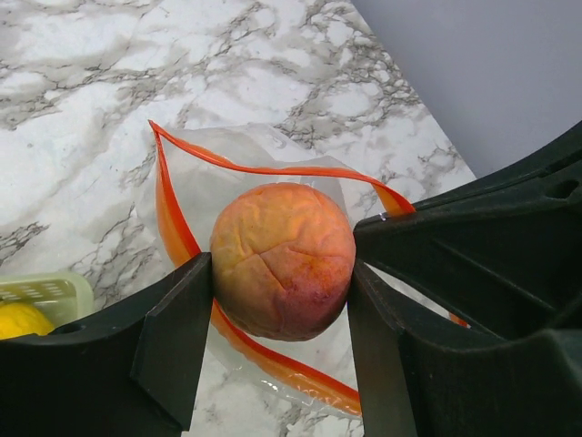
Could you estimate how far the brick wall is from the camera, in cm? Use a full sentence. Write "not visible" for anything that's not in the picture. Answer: not visible
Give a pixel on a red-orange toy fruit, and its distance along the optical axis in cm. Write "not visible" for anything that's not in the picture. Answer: (283, 259), 12.1 centimeters
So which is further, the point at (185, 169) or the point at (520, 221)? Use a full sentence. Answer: Depth comparison of the point at (185, 169) and the point at (520, 221): the farther is the point at (185, 169).
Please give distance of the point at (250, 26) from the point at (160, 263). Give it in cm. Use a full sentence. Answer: The actual distance between the point at (250, 26) and the point at (160, 263) is close to 34.5 centimeters.
